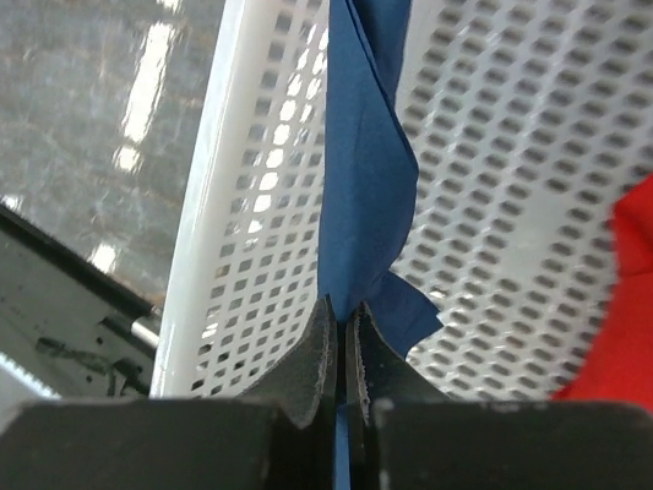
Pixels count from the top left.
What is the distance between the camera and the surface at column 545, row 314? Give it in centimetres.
About 24.5 cm from the camera.
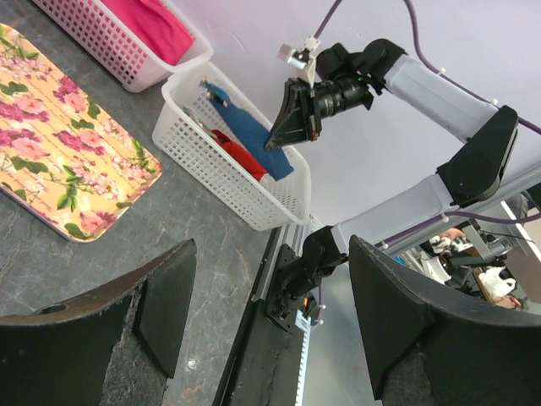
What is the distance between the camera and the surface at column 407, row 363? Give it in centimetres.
About 8.4 cm from the camera.
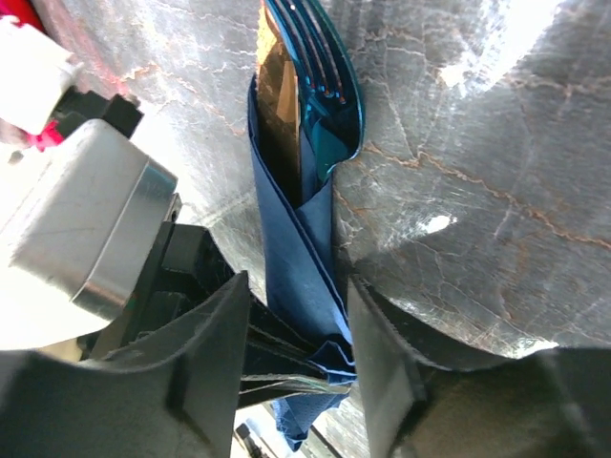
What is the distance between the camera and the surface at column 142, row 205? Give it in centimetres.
About 8.3 cm from the camera.
